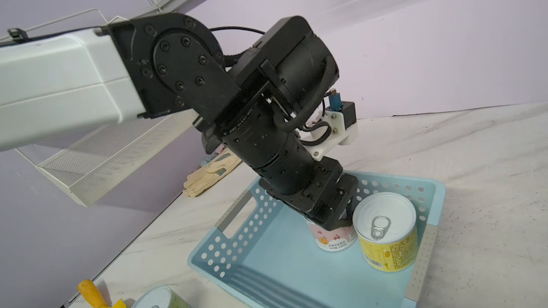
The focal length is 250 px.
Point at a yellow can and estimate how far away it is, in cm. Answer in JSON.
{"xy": [385, 214], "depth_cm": 30.6}
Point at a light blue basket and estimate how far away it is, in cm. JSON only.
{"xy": [346, 306], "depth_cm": 30.6}
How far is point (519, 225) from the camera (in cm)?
30.1
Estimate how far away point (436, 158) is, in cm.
43.1
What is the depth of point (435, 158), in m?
0.43
